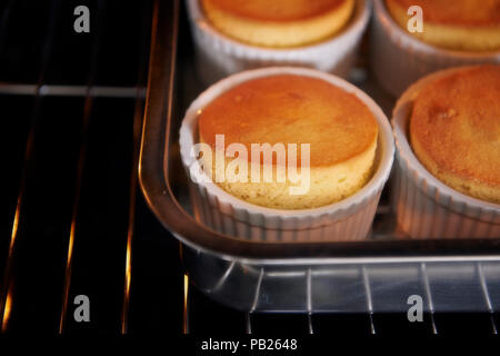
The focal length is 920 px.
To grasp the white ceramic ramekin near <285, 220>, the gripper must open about 8.4cm.
